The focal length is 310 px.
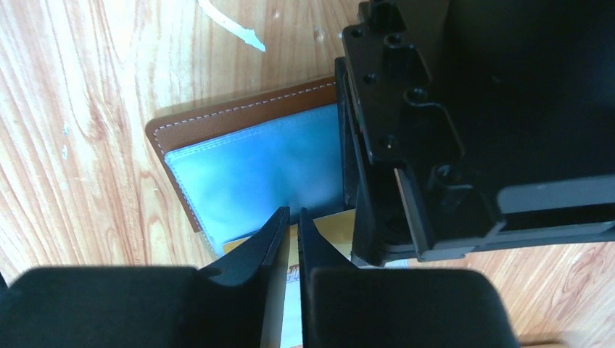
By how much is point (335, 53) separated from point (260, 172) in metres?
0.059

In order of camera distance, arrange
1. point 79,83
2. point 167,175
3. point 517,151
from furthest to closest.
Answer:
point 167,175, point 79,83, point 517,151

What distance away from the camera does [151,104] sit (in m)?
0.124

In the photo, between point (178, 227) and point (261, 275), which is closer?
point (261, 275)

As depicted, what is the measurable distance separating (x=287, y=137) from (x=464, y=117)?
0.267 ft

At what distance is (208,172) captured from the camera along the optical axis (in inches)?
5.35

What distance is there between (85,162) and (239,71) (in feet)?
0.252

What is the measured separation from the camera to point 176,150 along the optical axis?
5.12 inches

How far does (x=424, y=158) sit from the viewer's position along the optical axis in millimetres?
63

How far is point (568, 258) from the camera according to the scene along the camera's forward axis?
219mm

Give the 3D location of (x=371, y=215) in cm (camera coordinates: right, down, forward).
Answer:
(1.5, 1.0, 7.2)

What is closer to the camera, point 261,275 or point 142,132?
point 261,275

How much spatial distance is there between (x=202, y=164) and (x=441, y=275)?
11.7cm

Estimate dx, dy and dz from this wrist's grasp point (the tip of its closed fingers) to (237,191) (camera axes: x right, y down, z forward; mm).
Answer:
(-25, -11, -7)

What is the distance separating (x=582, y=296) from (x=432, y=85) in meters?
0.288

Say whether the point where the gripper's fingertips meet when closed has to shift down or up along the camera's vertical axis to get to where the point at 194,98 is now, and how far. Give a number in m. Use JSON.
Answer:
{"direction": "up", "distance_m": 0.049}

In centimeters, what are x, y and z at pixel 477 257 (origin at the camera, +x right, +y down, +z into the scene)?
(11.3, 5.6, 20.3)

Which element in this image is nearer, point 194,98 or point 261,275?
point 261,275

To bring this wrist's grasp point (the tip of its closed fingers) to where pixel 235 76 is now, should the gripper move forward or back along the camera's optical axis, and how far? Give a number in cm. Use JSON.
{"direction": "back", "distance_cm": 2.5}

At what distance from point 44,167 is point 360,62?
0.445ft

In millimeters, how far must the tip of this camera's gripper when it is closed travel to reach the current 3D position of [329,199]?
19

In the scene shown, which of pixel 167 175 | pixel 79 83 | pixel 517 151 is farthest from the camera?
pixel 167 175

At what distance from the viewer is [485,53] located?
0.208 ft

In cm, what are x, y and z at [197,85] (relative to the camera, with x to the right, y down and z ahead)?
(-4.3, -3.4, 12.4)

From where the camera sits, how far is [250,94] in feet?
0.422

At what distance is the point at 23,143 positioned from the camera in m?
0.124

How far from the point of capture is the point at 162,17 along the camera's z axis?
11.0cm
